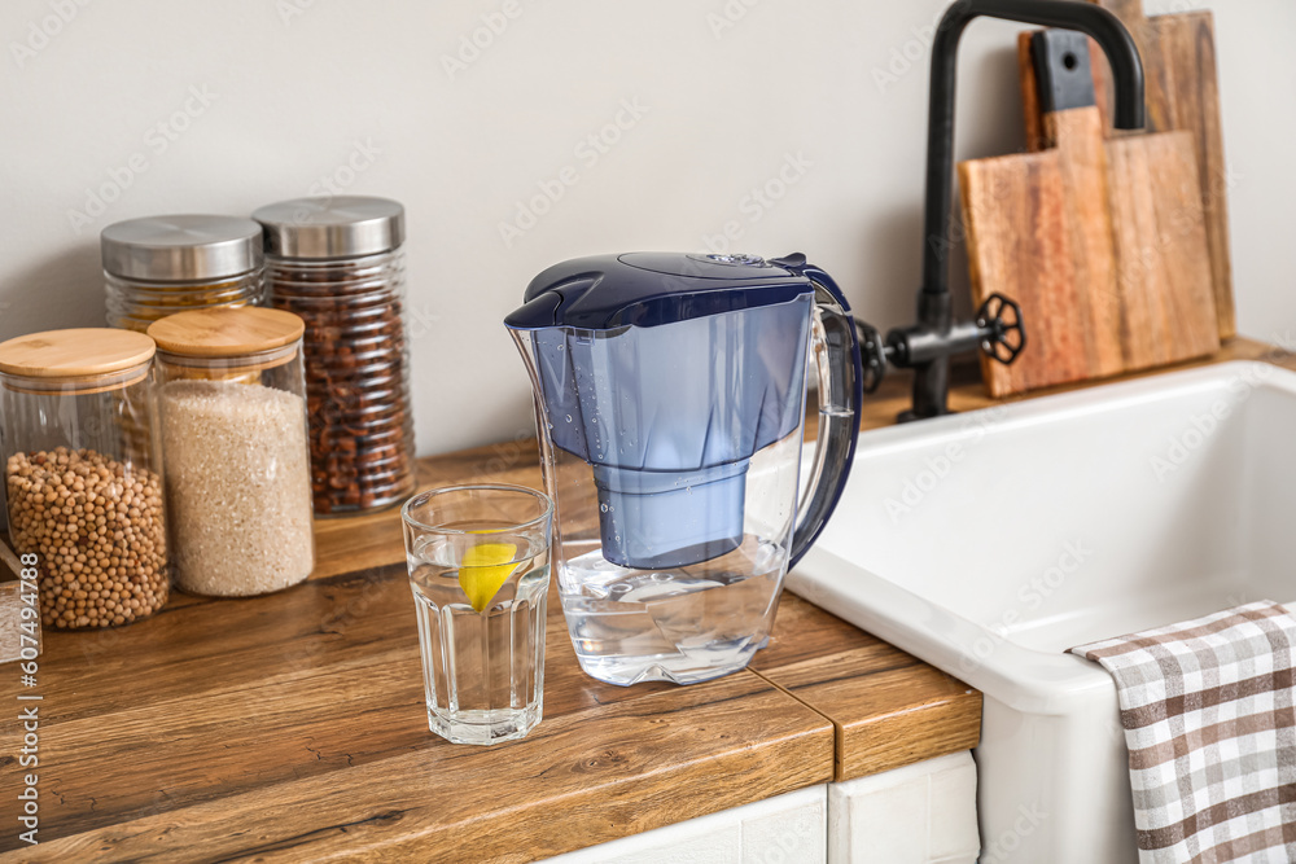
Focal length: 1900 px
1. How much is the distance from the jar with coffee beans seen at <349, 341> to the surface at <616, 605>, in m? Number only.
0.340
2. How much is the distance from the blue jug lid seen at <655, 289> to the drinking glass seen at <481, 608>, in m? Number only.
0.209
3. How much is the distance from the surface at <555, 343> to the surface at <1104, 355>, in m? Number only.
0.750
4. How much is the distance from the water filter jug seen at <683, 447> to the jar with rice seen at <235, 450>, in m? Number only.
0.317
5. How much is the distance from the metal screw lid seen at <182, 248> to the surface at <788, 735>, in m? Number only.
0.524
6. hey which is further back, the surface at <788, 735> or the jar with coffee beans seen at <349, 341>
jar with coffee beans seen at <349, 341>
